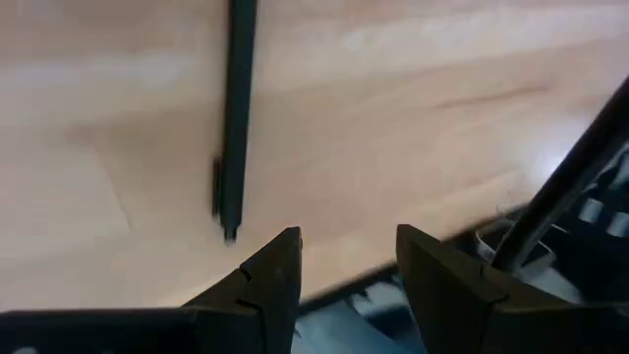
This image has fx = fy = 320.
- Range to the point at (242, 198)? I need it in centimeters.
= 15.4
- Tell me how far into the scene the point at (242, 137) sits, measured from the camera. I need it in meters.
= 0.139
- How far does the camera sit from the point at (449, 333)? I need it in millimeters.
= 71
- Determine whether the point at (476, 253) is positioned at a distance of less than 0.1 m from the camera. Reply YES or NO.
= NO.
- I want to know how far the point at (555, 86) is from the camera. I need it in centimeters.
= 23.7
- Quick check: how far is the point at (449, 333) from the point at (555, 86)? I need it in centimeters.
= 24.7
